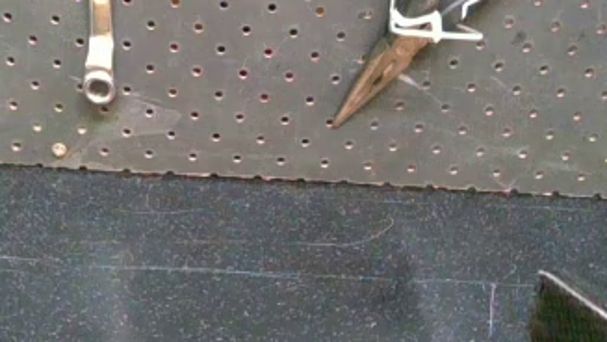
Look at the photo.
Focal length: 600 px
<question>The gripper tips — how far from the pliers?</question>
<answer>9.5 inches</answer>
